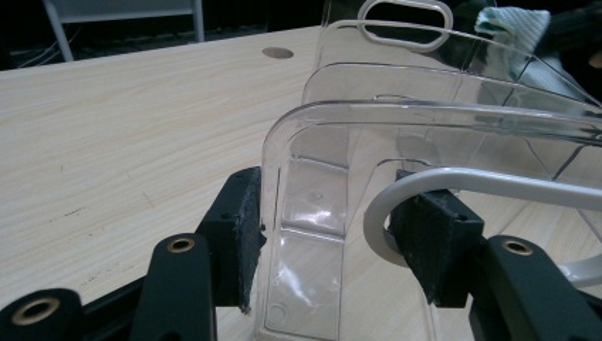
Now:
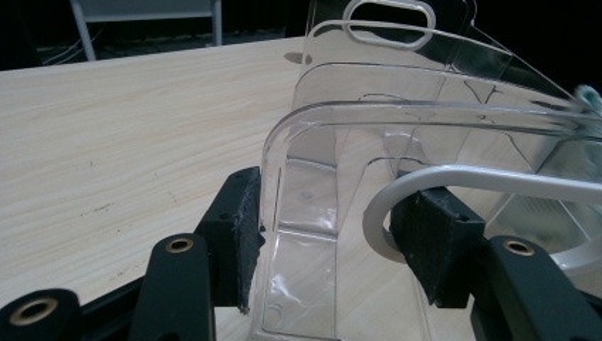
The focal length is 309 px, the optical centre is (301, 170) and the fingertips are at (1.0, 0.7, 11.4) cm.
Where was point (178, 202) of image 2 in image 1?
[152, 203]
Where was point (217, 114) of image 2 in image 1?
[194, 112]
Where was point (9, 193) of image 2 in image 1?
out of view
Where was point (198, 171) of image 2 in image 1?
[173, 171]
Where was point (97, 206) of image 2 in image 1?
[67, 211]
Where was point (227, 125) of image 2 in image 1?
[203, 124]
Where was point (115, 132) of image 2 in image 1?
[88, 135]
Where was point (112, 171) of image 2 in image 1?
[84, 174]
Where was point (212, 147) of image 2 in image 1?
[187, 146]
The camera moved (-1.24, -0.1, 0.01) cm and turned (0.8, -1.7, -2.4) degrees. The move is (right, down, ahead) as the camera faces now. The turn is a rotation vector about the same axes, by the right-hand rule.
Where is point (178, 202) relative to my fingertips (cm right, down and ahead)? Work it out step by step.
In image 1: (152, 203)
Lens distortion: small
With the camera's turn undone = (152, 203) rotated by (-0.8, 1.7, 2.4) degrees = (162, 201)
Disparity in x = 162 - 178 = -16 px
Pixels from centre = 162 - 301 = -139 px
Depth = (focal length × move right - pixels from centre × move ahead) / disparity = (309 × (-1.24) - (-139) × 0.01) / (-16) = (-383.16 - (-1.39)) / (-16) = -381.77 / (-16) = 23.9 cm
Right of the camera = (x - centre x) × depth / focal length = (178 - 301) × 23.9 / 309 = -9.5 cm
Down from the camera = (y - centre y) × depth / focal length = (202 - 170) × 23.9 / 309 = 2.5 cm
Offset = (right, down, depth) - fingertips = (-9.5, 2.5, 23.9) - (1.0, 0.7, 11.4) = (-10.5, 1.8, 12.5) cm
Between the fingers? no
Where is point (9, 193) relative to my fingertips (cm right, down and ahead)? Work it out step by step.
In image 1: out of view, so can't triangulate
Depth ≈ 21.7 cm
Right of the camera ≈ -20.7 cm
Down from the camera ≈ 1.6 cm
Offset = (right, down, depth) - fingertips = (-20.7, 1.6, 21.7) - (1.0, 0.7, 11.4) = (-21.7, 0.9, 10.3) cm
Between the fingers? no
